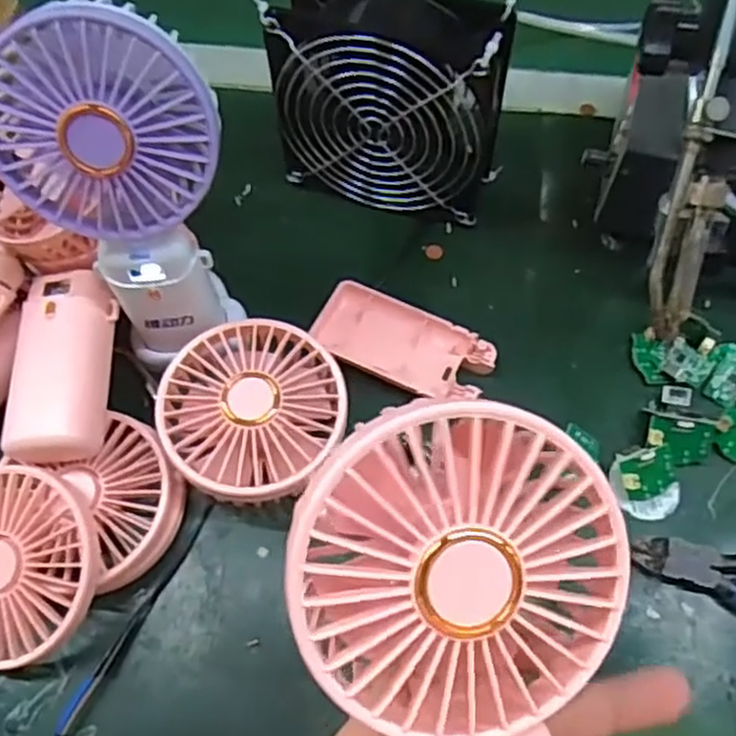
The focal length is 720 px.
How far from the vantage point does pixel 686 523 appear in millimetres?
351

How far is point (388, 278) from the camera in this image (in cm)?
42.1

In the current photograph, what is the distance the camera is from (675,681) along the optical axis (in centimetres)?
22.5

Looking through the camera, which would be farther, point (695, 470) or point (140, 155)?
point (695, 470)

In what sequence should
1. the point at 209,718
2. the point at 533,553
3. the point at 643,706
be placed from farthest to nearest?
the point at 209,718 > the point at 643,706 > the point at 533,553

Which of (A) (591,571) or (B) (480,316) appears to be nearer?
(A) (591,571)

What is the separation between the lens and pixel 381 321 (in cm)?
40.2

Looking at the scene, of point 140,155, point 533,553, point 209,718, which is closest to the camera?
point 533,553

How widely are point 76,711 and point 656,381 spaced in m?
0.321

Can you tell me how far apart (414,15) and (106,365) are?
0.237 metres

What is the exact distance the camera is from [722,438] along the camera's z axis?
36.1 cm

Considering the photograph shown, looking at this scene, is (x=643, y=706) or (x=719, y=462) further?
(x=719, y=462)

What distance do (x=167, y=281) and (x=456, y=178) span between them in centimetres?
16.9

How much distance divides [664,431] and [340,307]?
0.591ft

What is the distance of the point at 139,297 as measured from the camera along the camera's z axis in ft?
1.124

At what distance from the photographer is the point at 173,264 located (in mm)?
326

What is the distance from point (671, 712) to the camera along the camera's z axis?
0.221 meters

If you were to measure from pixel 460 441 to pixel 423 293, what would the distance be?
0.708 feet

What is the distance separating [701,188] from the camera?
27.0cm

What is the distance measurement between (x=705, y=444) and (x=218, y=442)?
237 millimetres

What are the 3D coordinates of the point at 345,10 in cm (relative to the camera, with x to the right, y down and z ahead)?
(-1.2, -18.6, 37.6)

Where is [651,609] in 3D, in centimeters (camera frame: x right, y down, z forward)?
(13.0, 11.1, 33.2)

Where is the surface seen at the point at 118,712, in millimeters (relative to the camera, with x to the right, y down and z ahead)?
(-111, 153, 321)
